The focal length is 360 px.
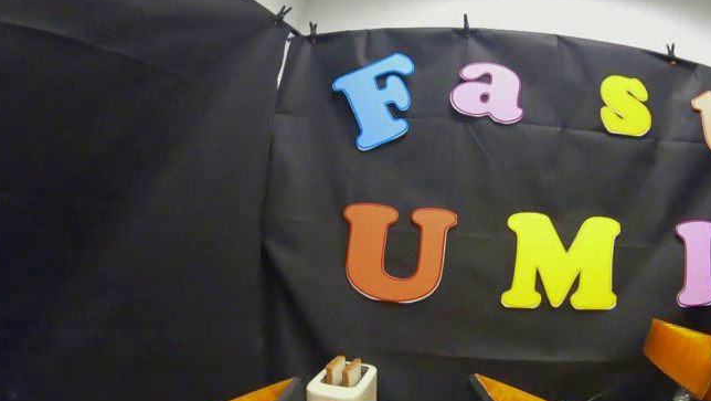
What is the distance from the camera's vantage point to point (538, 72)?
92.4 cm

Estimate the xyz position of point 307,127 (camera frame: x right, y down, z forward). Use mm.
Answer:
(-154, -260, 1080)

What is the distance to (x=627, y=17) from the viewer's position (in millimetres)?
944

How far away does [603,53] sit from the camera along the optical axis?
856mm

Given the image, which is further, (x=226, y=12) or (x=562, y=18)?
(x=562, y=18)

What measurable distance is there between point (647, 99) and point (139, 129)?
1.416m

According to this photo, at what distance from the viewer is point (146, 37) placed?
2.112 ft

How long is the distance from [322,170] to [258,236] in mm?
292

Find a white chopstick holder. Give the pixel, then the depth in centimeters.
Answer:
[340,398], 58.5 centimeters

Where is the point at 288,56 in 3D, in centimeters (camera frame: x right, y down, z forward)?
(-24.6, -57.3, 113.2)

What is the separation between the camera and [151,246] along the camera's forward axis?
72.1 centimetres

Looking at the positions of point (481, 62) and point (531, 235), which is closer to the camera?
point (531, 235)

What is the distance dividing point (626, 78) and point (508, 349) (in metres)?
1.022

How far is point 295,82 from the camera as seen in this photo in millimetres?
1111

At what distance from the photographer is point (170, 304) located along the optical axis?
0.741 m

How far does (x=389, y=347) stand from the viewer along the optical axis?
0.870m

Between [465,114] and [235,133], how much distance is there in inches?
25.86

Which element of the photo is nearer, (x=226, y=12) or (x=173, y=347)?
(x=173, y=347)
